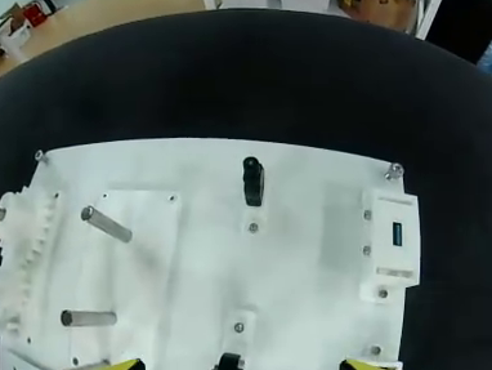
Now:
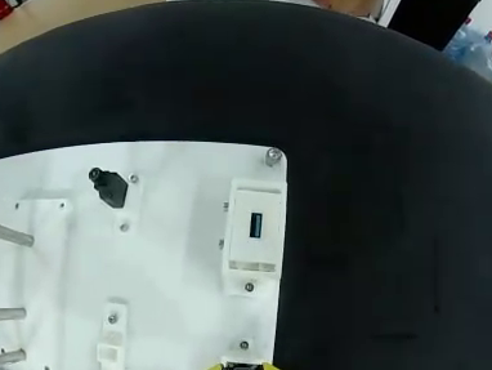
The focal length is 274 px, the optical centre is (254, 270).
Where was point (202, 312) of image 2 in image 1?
[338, 318]
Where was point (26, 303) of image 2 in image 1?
[117, 307]
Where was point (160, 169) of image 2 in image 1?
[285, 172]
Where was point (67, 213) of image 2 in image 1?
[178, 207]
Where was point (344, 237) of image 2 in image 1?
[449, 250]
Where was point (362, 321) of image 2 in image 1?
[463, 326]
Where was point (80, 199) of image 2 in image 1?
[195, 193]
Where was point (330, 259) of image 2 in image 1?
[440, 269]
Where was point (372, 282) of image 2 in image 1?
[470, 291]
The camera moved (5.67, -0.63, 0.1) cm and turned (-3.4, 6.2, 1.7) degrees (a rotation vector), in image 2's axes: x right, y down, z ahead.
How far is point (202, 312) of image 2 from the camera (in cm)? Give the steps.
Same point in image 1: (338, 318)
Lens distortion: small
Without the rotation = (338, 318) rotated by (3.4, -6.2, -1.7) degrees = (307, 298)
Parallax in x = 307 - 202 = 105 px
Pixels from centre = 307 - 254 = 53 px
Depth = (focal length * move right - pixels from centre * move ahead) / parallax = (274 * 5.67 - 53 * 0.1) / 105 = (1553.58 - 5.3) / 105 = 1548.28 / 105 = 14.7 cm
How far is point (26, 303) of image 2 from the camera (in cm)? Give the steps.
Same point in image 1: (117, 307)
Lens distortion: too large to triangulate
Estimated depth ~ 13.7 cm
